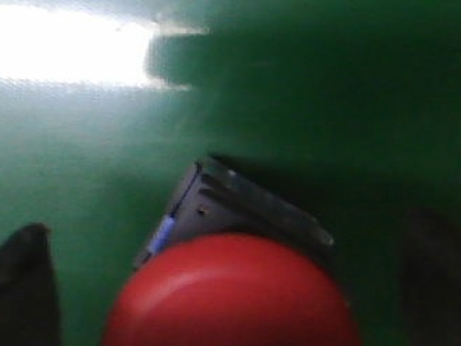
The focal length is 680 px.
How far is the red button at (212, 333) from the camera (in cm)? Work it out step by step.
Real span ≈ 3.9 cm
Opposite edges: (104, 333), (357, 333)
Span in pixels = 357 - 104 = 253 px
Depth = focal length * real span / span in pixels = 680 * 3.9 / 253 = 10.5 cm
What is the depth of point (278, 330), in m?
0.103
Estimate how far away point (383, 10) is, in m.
0.170
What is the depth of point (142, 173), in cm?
17.2
